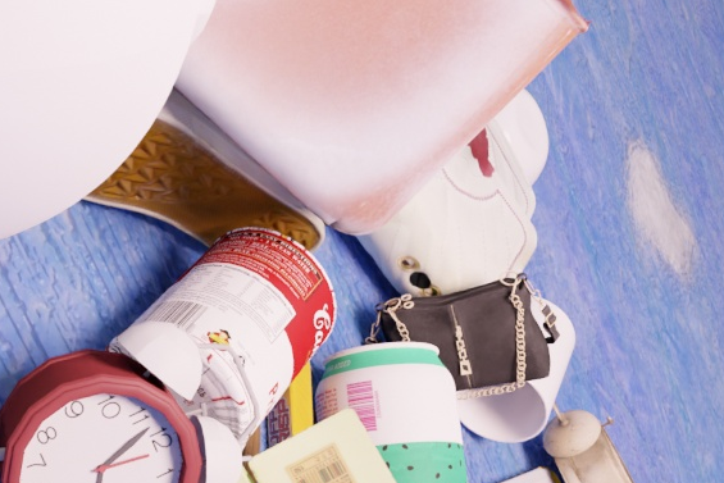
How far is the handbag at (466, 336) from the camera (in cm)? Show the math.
Endpoints: (364, 343), (552, 313)
Actual size ≈ 12.9 cm
Size in pixels = √((552 - 364)² + (343 - 313)²) = 190 px
Focal length ≈ 1180 px
Depth = focal length · actual size / size in pixels = 1180 · 12.9 / 190 = 80.1 cm
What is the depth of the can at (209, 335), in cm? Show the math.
Endpoints: (300, 245), (177, 399)
Actual size ≈ 10.7 cm
Size in pixels = √((300 - 177)² + (399 - 245)²) = 197 px
Depth = focal length · actual size / size in pixels = 1180 · 10.7 / 197 = 64.1 cm
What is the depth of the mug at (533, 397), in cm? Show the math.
Endpoints: (566, 314), (479, 437)
Actual size ≈ 11.3 cm
Size in pixels = √((566 - 479)² + (437 - 314)²) = 151 px
Depth = focal length · actual size / size in pixels = 1180 · 11.3 / 151 = 88.3 cm
